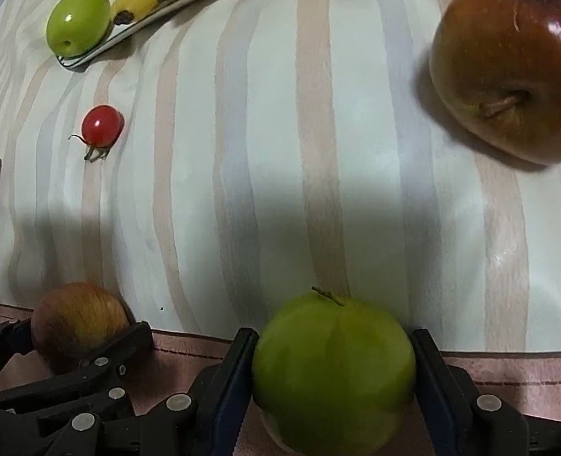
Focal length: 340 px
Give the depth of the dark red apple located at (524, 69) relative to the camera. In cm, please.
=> The dark red apple located at (524, 69) sits about 6.7 cm away.
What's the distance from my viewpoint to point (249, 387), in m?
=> 0.099 m.
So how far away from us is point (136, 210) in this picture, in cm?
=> It's about 14.0 cm away.
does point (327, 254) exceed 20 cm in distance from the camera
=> No
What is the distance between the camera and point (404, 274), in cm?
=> Point (404, 274) sits about 10.3 cm away.
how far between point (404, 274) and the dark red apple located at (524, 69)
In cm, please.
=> Estimated: 7.3 cm.
